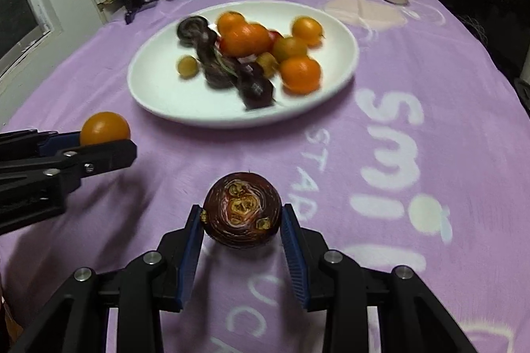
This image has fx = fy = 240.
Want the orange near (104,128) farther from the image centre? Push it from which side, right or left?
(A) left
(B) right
B
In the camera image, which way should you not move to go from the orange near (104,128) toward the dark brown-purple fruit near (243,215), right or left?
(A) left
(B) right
A
